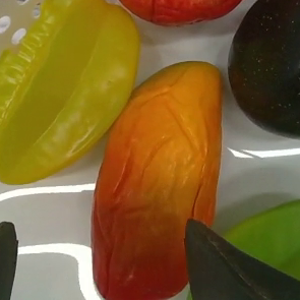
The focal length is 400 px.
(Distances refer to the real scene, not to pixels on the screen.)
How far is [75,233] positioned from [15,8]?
0.383ft

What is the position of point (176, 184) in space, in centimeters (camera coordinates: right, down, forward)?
(1.0, 1.4, 16.4)

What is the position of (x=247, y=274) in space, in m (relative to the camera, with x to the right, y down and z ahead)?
(0.022, 0.029, 0.092)

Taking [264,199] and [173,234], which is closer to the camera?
[173,234]

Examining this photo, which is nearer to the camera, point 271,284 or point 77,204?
point 271,284

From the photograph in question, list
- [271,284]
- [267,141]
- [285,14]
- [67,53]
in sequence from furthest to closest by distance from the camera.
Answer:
[267,141]
[67,53]
[285,14]
[271,284]

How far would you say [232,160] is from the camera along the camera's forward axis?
0.207 m

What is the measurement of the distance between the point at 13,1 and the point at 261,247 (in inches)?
5.70

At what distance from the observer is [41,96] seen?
17.5 cm

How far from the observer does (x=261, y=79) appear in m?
0.157

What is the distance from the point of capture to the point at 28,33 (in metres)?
0.178

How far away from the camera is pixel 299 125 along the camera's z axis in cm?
16.4

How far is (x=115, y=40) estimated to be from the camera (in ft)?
0.572

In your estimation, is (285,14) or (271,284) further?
(285,14)

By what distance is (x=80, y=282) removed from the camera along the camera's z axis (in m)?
0.216

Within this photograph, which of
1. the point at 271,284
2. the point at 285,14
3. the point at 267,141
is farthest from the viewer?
the point at 267,141

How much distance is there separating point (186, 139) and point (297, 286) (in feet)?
0.282

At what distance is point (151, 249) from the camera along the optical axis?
167 millimetres

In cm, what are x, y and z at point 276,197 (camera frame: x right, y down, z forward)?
(6.4, 2.5, 20.8)

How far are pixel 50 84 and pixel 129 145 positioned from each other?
0.147ft

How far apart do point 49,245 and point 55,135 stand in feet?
0.238

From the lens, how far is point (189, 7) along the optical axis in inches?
6.24

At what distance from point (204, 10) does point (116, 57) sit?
0.040 metres
